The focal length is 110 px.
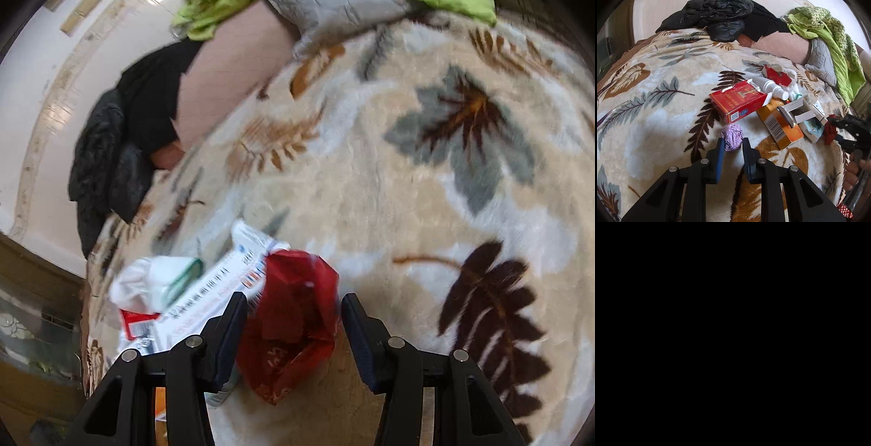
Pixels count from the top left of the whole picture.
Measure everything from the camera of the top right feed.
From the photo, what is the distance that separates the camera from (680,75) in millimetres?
173

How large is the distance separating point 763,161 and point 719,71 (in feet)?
0.703

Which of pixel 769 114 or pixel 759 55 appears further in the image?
pixel 759 55

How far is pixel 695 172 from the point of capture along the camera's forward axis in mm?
64

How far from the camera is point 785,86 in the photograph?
0.166 m

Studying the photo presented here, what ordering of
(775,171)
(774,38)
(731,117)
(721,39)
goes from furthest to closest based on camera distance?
(774,38) → (721,39) → (731,117) → (775,171)

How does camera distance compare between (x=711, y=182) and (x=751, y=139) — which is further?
(x=751, y=139)

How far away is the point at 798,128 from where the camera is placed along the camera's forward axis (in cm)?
15.4

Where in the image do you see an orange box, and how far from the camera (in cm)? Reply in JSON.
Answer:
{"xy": [782, 128], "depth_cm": 13.9}

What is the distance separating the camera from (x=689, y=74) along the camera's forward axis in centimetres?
18.4

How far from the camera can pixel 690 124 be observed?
139 mm

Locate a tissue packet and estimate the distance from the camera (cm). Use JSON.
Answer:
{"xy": [811, 131], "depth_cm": 15.8}

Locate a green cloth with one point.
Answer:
(828,34)

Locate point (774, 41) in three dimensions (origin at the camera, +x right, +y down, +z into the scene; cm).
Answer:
(22.1, -40.0, 44.6)

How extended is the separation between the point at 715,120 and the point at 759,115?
74mm

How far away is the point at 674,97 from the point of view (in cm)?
15.4

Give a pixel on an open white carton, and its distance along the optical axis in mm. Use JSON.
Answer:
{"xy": [801, 111], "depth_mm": 125}

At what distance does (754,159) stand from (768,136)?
0.271 ft

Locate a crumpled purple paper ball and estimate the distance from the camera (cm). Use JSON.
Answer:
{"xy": [732, 138], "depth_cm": 11.4}

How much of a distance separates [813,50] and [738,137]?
73.6cm

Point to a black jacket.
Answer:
(716, 17)

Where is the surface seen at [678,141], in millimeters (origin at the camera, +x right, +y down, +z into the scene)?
(-71, 36, 119)

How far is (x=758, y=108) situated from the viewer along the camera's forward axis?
0.524 ft
